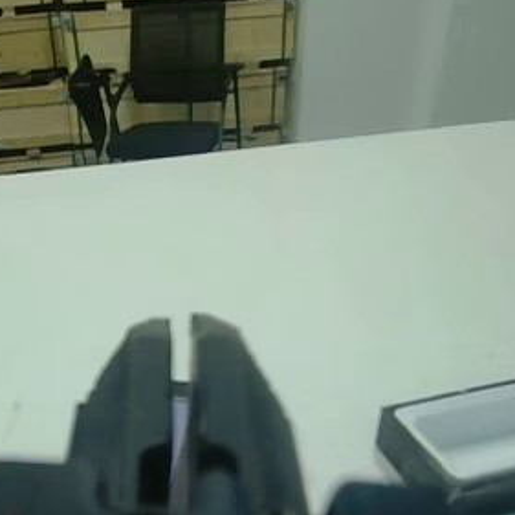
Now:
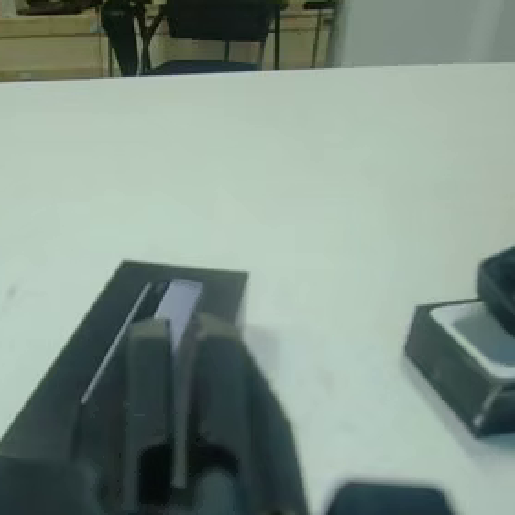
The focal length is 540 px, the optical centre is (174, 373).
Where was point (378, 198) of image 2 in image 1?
[341, 283]
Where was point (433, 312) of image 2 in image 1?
[397, 412]
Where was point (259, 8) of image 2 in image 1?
[217, 70]
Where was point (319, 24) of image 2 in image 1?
[275, 81]
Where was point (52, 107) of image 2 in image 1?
[32, 200]
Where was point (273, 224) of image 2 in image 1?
[248, 317]
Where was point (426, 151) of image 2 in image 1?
[381, 229]
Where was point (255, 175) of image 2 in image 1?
[227, 264]
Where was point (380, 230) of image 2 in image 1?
[345, 316]
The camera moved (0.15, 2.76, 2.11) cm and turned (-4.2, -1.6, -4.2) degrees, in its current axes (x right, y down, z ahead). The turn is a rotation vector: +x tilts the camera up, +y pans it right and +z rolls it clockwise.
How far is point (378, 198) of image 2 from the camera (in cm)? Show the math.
In image 1: (341, 283)
Lens distortion: small
With the camera's turn undone = (341, 283) rotated by (4.2, 1.6, 4.2) degrees = (368, 254)
Parallax in y = 254 - 198 = 56 px
Pixels from centre = 254 - 373 = -119 px
Depth = (focal length * move down - pixels from centre * move ahead) / parallax = (540 * 2.76 - (-119) * 2.11) / 56 = (1490.4 - (-251.09)) / 56 = 1741.49 / 56 = 31.1 cm
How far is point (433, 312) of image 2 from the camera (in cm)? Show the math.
In image 1: (397, 412)
Lens distortion: small
With the camera's turn undone = (397, 412) rotated by (4.2, 1.6, 4.2) degrees = (412, 390)
Parallax in y = 390 - 312 = 78 px
Pixels from centre = 390 - 373 = 17 px
Depth = (focal length * move down - pixels from centre * move ahead) / parallax = (540 * 2.76 - 17 * 2.11) / 78 = (1490.4 - 35.87) / 78 = 1454.53 / 78 = 18.6 cm
